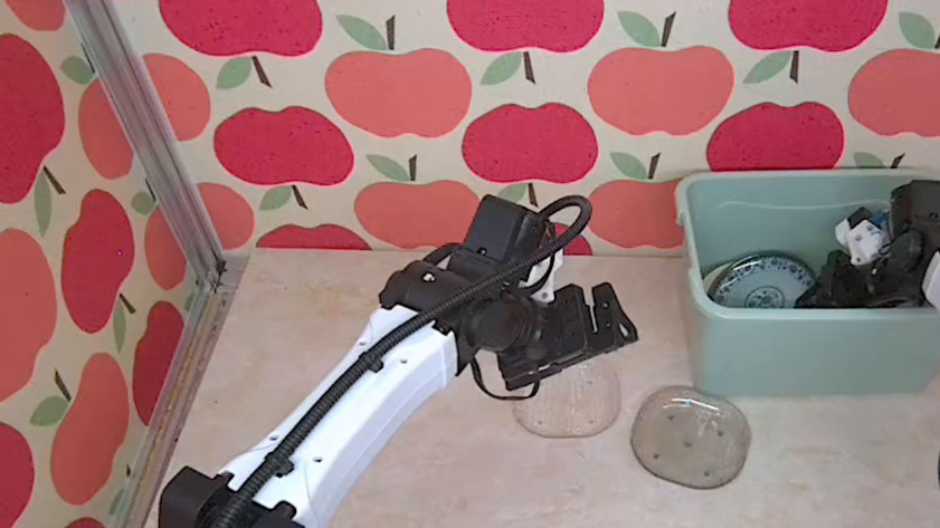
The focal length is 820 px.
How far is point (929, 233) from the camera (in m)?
0.829
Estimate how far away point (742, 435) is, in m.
1.030
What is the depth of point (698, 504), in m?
0.985
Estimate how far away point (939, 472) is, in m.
0.734
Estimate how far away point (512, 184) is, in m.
1.171
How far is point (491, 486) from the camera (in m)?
1.003
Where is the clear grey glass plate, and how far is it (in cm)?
(685, 435), 104.7 cm
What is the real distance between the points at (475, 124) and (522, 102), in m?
0.071
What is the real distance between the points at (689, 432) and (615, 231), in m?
0.348
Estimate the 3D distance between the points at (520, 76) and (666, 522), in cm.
58.8
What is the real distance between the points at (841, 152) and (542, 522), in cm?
65.4
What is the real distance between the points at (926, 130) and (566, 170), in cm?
49.0
